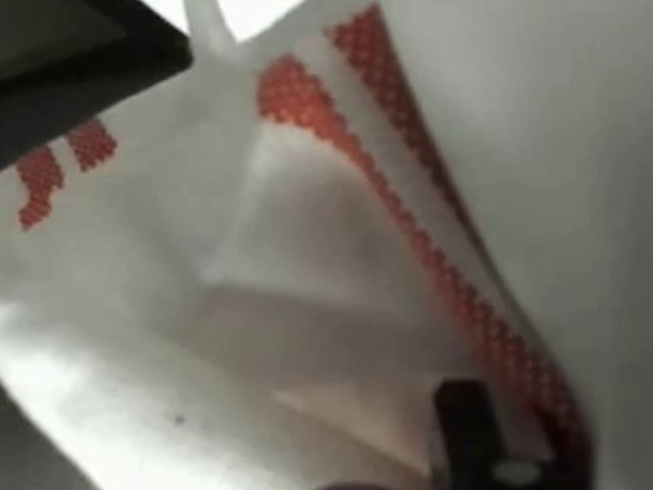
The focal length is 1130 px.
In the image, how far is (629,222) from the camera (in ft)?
0.433

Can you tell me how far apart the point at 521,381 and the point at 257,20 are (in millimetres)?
444

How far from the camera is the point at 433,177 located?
154 mm

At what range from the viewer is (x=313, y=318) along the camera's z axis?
160 millimetres

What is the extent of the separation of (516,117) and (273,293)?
0.141 ft

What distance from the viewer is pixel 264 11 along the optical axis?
1.837 ft

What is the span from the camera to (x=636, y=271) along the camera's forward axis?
0.130 metres

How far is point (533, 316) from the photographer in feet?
0.468

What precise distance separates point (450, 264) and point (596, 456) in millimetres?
33

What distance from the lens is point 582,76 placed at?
0.136 metres

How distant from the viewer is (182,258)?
0.545 feet

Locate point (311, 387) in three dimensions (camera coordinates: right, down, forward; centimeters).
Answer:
(-0.2, 2.0, 16.1)

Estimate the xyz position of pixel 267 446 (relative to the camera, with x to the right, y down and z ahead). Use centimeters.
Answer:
(-0.8, 2.8, 15.5)

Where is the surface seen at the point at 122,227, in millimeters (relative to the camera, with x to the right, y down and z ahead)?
(-31, -3, 171)

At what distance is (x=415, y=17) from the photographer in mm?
150

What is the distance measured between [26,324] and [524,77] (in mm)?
80

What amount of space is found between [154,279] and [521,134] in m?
0.059
